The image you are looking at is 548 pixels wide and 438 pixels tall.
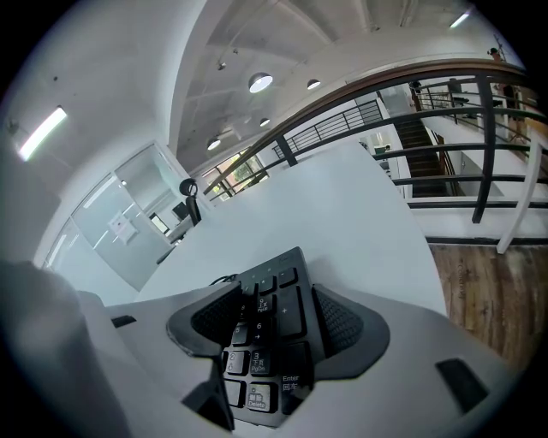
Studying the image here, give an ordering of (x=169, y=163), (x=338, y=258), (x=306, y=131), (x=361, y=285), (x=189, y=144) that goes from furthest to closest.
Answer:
(x=306, y=131) → (x=189, y=144) → (x=169, y=163) → (x=338, y=258) → (x=361, y=285)

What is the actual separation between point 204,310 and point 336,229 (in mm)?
154

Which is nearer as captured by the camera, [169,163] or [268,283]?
[268,283]

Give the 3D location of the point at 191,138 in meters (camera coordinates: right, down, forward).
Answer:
(-3.004, -3.010, 3.723)

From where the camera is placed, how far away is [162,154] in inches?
66.24

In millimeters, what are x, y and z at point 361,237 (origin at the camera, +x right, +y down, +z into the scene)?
(92, 17, 121)

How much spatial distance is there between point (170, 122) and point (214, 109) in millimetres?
2953

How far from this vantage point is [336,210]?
0.18 m

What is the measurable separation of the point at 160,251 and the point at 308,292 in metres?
2.06

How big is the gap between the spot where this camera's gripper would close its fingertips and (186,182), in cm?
122.6

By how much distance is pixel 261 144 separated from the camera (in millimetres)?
800

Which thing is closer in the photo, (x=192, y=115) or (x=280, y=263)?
(x=280, y=263)

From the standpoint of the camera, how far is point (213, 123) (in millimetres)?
3850

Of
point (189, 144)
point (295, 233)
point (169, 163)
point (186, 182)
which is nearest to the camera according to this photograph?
point (295, 233)

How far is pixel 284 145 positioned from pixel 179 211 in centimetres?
365.6

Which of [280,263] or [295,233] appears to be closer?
[280,263]

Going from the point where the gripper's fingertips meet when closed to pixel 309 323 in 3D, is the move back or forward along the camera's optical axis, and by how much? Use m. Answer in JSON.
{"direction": "back", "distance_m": 0.040}

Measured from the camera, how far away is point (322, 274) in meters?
0.12

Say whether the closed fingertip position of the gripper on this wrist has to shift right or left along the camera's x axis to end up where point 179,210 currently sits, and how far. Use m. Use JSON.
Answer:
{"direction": "left", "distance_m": 2.716}

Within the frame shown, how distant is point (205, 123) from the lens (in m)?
3.53

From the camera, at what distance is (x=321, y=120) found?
4564mm

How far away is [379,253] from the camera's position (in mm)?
97

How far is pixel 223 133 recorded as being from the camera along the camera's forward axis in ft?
13.09

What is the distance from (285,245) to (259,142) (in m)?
0.84

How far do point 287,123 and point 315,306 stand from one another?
788 mm

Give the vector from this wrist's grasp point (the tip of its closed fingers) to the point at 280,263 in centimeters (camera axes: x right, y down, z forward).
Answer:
(1.2, -1.5, 0.5)

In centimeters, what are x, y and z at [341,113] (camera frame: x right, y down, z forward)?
(259.4, -423.4, 386.2)
